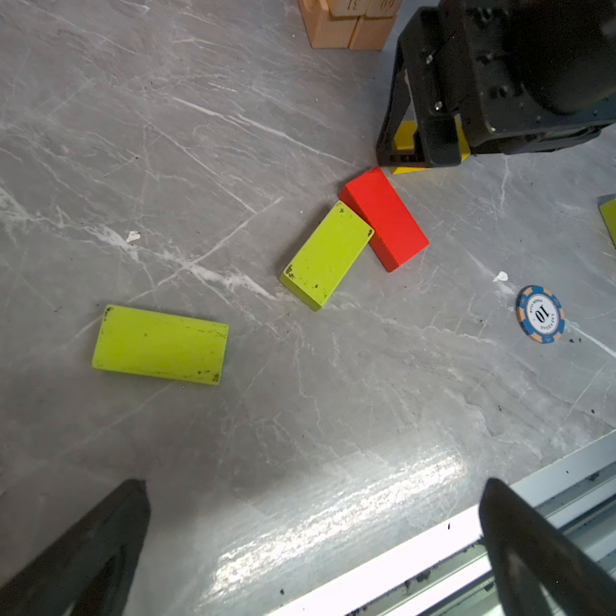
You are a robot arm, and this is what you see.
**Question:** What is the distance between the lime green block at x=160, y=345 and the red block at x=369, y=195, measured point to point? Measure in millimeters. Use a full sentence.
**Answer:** A straight line from the lime green block at x=160, y=345 to the red block at x=369, y=195 would be 149 mm long.

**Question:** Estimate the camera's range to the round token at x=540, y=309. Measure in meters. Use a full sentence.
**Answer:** The estimated depth of the round token at x=540, y=309 from the camera is 0.25 m.

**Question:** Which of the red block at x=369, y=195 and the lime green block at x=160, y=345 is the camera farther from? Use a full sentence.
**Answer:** Of the pair the red block at x=369, y=195 and the lime green block at x=160, y=345, the one farther out is the red block.

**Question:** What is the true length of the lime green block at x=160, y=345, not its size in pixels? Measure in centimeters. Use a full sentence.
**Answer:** A ruler laid along the lime green block at x=160, y=345 would read about 6 cm.

